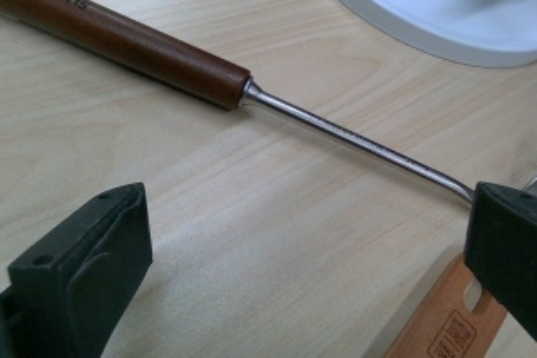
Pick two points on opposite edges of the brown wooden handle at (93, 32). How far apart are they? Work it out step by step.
Actual size ≈ 1.8 cm
Opposite edges: (87, 48), (105, 7)
Size in pixels = √((105 − 87)² + (48 − 7)²) = 45 px
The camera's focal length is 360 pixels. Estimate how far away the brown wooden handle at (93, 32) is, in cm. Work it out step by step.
Depth = focal length × actual size / size in pixels = 360 × 1.8 / 45 = 14.4 cm
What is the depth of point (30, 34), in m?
0.151
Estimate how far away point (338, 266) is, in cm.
13.6
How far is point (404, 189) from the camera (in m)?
0.160
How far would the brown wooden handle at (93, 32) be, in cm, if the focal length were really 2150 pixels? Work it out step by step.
Depth = focal length × actual size / size in pixels = 2150 × 1.8 / 45 = 86.0 cm
